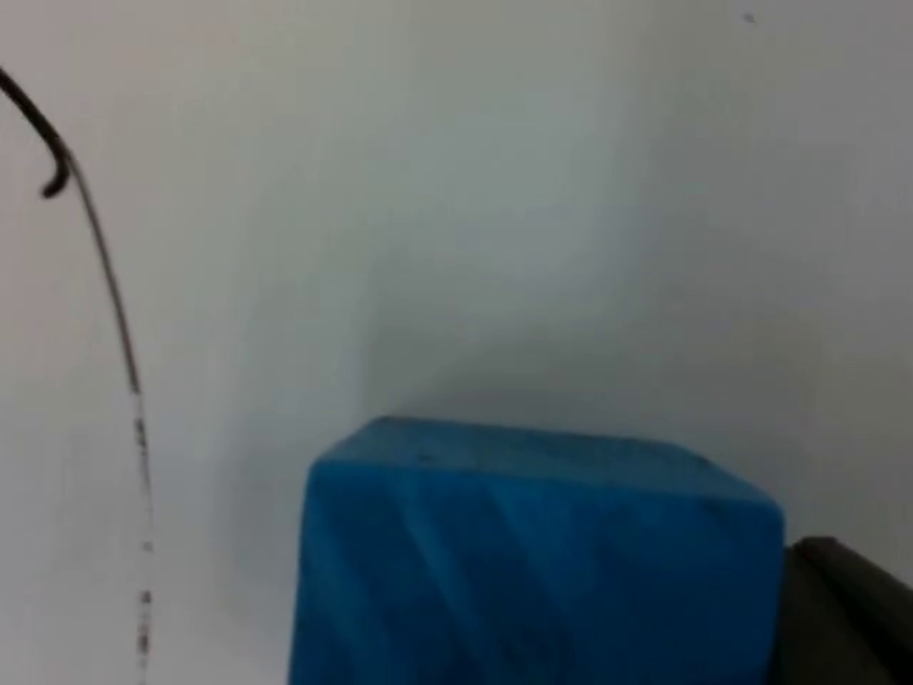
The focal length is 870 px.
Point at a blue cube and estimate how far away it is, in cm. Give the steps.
Location: (535, 558)
Edges: (300, 551), (782, 551)
Apparent span = 782 - 300 = 482 px
Real span ≈ 4.9 cm
Distance from the camera = focal length * real span / apparent span = 870 * 4.9 / 482 = 8.8 cm
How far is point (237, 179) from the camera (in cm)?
13.6
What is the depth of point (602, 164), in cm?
13.2
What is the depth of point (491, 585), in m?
0.09
